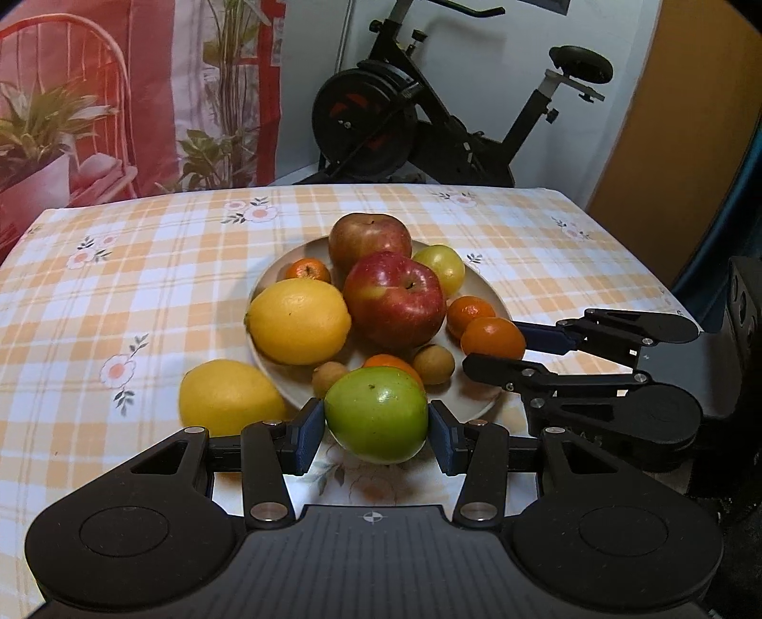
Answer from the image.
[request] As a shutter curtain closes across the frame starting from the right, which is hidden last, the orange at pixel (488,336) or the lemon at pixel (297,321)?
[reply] The lemon.
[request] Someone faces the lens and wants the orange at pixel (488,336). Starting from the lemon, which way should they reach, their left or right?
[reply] Left.
